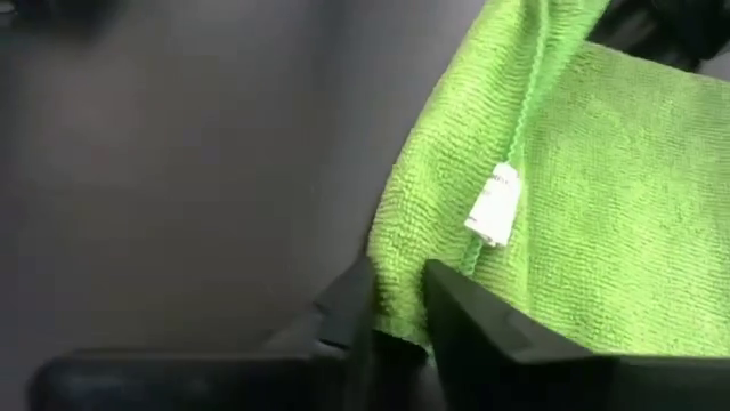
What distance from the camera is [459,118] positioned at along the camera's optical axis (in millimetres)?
119

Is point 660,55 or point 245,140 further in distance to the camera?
point 660,55

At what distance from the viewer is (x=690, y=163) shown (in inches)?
5.72

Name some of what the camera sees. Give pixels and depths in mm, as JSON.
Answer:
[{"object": "white tag", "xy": [494, 207], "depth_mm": 115}]

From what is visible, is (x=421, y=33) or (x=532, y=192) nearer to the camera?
(x=532, y=192)

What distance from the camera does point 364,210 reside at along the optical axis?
0.131m

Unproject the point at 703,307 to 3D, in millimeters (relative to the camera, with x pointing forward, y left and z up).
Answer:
(123, -113, -34)

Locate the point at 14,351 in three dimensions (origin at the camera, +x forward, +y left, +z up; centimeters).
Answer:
(10.1, 9.7, -4.0)

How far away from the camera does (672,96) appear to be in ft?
0.513

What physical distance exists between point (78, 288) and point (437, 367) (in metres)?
0.106

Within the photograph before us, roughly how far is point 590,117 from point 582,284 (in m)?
0.070

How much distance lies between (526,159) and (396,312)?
7.6 cm

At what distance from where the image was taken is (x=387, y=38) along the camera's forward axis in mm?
166

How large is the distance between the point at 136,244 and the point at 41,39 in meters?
0.098

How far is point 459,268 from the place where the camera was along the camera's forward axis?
0.112 meters

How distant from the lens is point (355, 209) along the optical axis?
0.131 meters

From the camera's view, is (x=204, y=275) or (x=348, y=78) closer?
(x=204, y=275)

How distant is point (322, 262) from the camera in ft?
0.400
